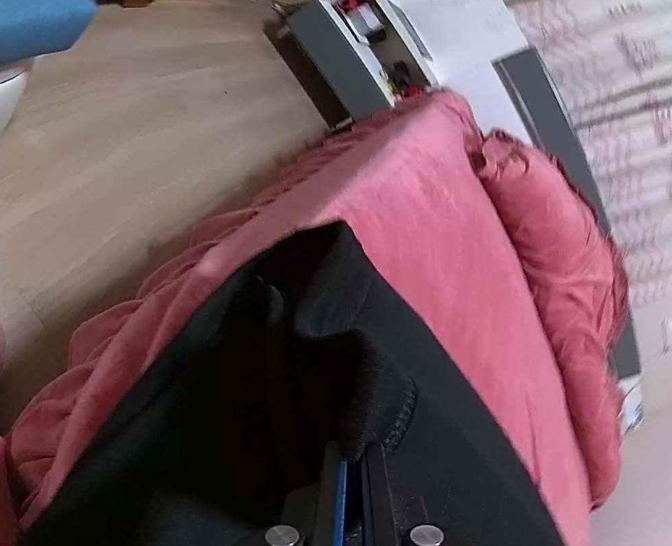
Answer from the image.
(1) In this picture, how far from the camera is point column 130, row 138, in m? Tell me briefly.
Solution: Maybe 0.8 m.
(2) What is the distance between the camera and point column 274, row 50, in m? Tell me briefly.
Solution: Maybe 1.5 m.
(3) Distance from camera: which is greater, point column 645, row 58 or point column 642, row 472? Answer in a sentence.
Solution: My answer is point column 642, row 472.
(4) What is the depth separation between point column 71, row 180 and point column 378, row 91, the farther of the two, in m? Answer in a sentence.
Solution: It's 0.8 m farther away.
